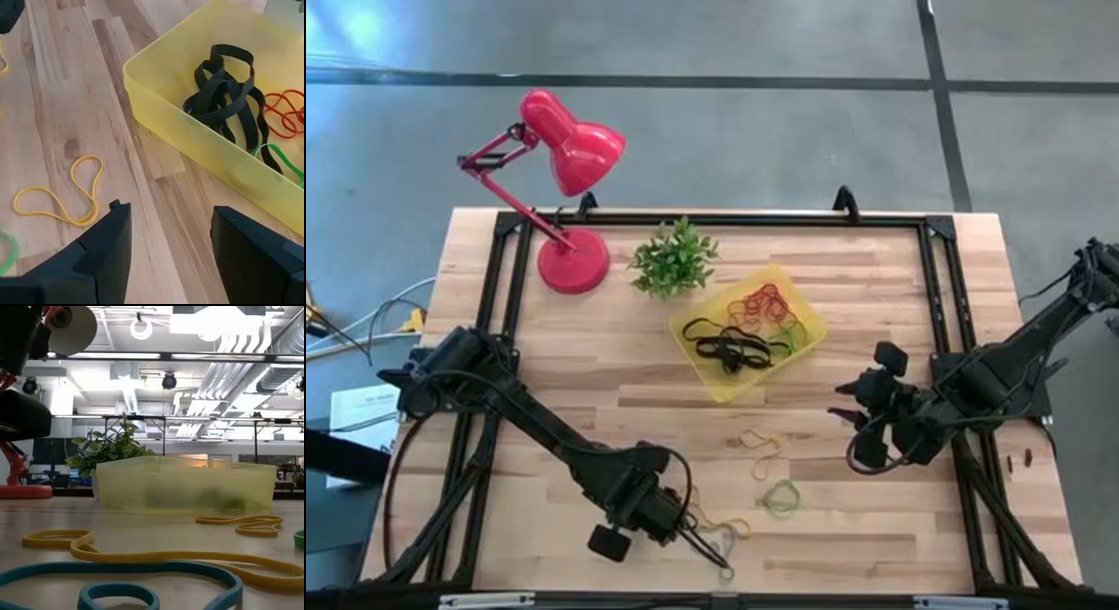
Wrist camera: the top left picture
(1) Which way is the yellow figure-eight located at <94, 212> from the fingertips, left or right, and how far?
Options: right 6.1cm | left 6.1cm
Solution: left 6.1cm
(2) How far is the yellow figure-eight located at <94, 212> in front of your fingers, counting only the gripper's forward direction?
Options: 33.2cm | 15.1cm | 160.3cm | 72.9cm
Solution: 15.1cm
